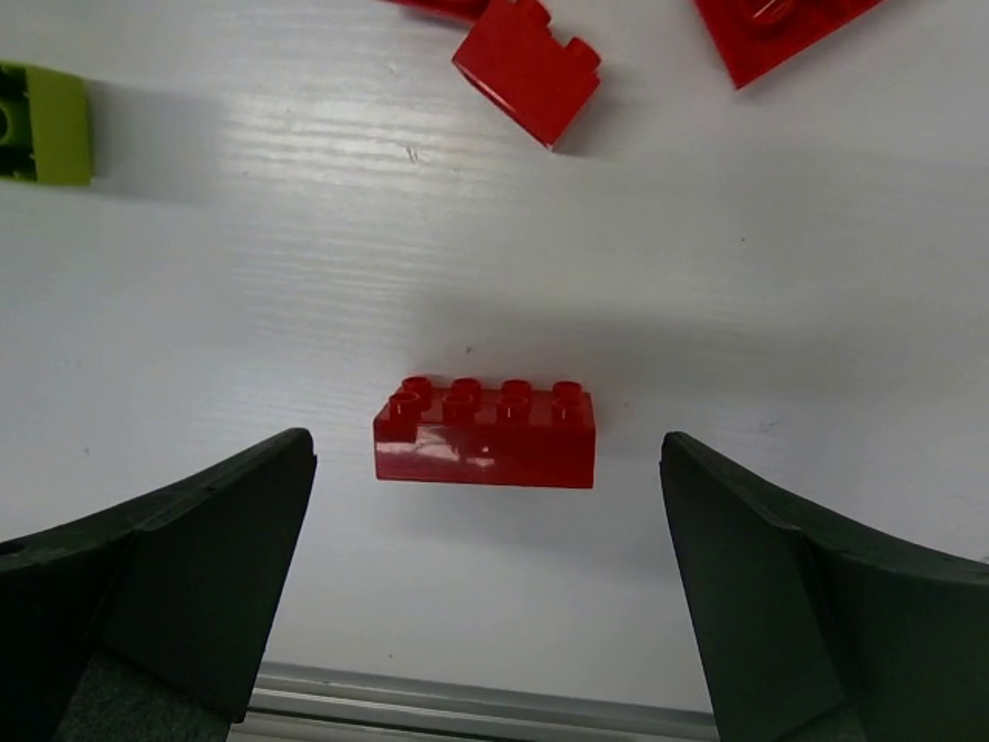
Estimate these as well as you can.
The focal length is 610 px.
Does pushing the gripper 36 millimeters ahead make its fingertips overshoot the glossy red studded brick at (458, 433)?
=> yes
The yellow-green lego at (42, 101) doesn't move. Which way, right or left, does the glossy red studded brick at (458, 433) need to travel in the image to reach it?
=> left
Should the glossy red studded brick at (458, 433) go down or up in the frame in order to reach the yellow-green lego at (42, 101)?
=> up
